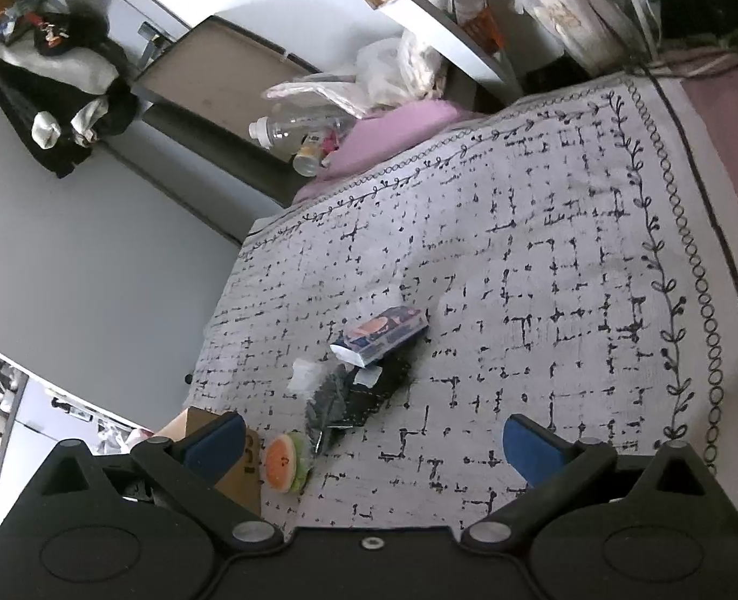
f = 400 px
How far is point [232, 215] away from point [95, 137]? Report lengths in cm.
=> Approx. 67.0 cm
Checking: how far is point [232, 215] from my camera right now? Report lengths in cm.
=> Approx. 157.2 cm
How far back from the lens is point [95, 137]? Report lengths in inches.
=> Approx. 41.0 in
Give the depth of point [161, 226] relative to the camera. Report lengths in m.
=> Approx. 1.475 m
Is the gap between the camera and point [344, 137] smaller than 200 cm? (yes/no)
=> Yes
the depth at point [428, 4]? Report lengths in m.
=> Approx. 0.396 m
